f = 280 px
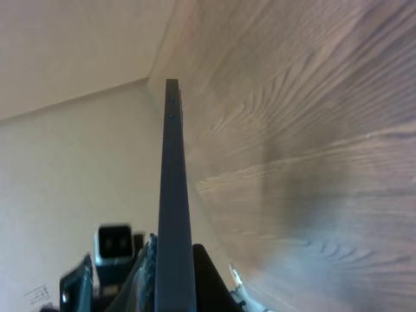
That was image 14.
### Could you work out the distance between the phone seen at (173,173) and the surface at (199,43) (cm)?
52.9

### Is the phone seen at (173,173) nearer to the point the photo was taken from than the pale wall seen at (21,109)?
yes

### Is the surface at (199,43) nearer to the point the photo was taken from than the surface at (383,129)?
no

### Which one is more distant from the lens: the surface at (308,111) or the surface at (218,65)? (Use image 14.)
surface at (218,65)

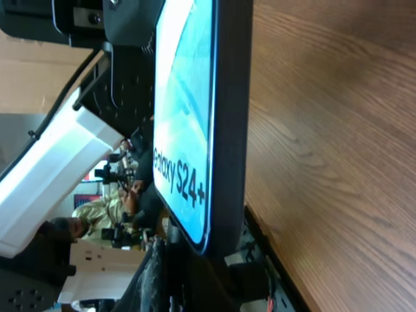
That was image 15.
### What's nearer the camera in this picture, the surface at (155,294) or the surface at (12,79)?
surface at (155,294)

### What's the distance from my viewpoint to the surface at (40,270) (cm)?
30.6

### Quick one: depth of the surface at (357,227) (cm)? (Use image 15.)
36.6

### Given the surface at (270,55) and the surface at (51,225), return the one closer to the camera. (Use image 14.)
surface at (270,55)

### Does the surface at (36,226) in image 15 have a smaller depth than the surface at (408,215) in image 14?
yes

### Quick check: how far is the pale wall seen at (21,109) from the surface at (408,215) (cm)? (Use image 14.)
85.3

